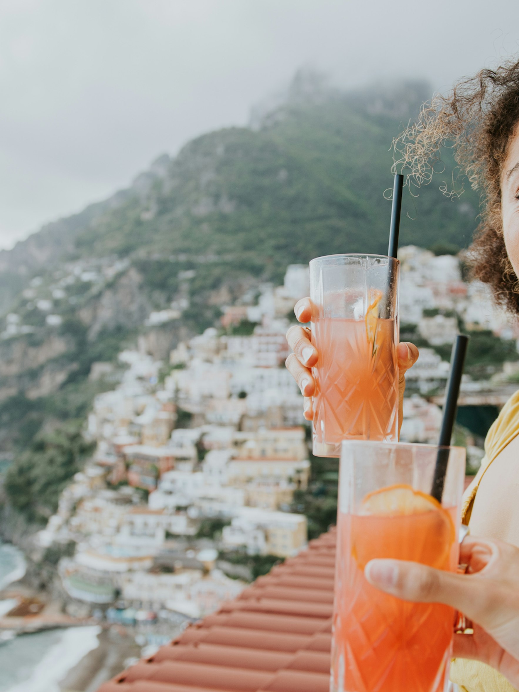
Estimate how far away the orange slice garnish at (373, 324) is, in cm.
109.6
